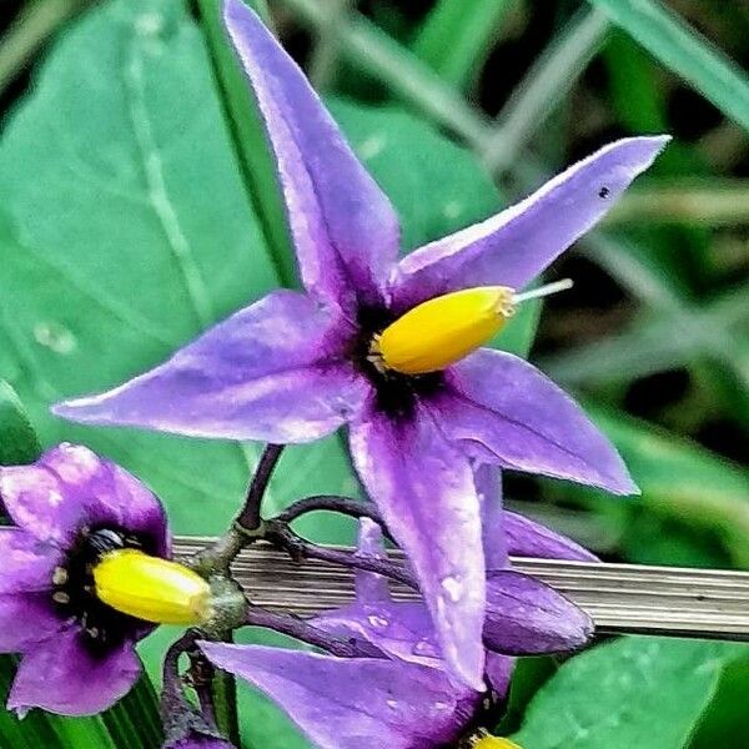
Find the true width of the purple petal at [245, 378].
About 4 mm
Measure the purple petal at [245, 378] for me, longest side.
About 10 mm
At what distance from the camera does the yellow anther cone at [443, 330] appear?
About 93 mm
how far away is the purple petal at [245, 378] from the yellow anther cone at [443, 330]
About 8 mm
